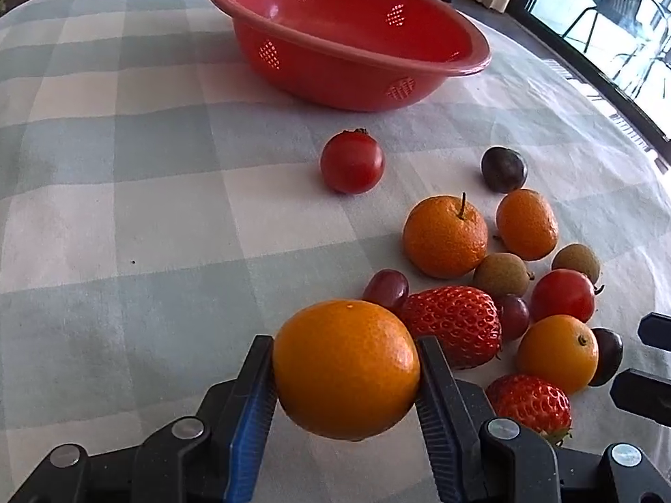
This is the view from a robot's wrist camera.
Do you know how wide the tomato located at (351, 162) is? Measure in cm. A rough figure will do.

3 cm

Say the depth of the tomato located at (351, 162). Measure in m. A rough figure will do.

0.20 m

